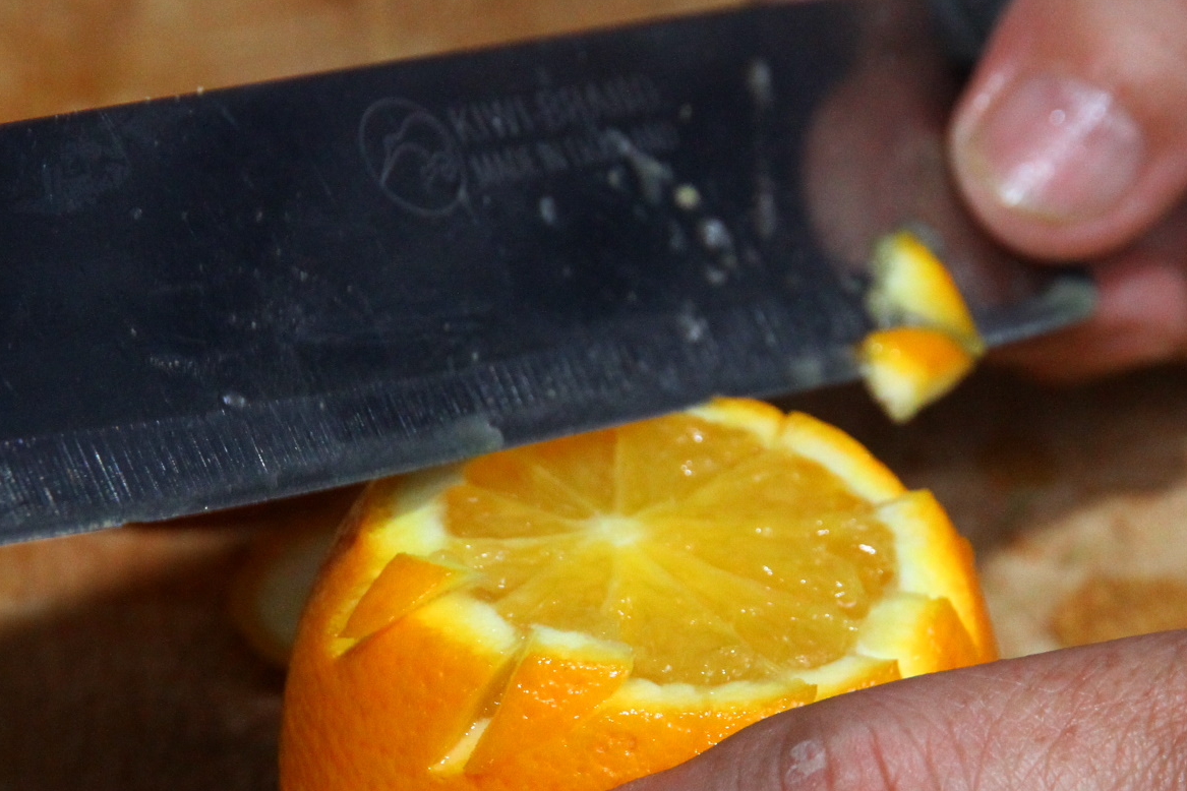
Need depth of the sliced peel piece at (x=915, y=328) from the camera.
31.1 cm
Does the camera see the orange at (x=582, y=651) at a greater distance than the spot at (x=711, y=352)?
nope
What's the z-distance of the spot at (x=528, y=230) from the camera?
28.8 cm
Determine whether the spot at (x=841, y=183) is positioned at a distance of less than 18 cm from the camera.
nope
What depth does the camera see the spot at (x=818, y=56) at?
31.7 cm
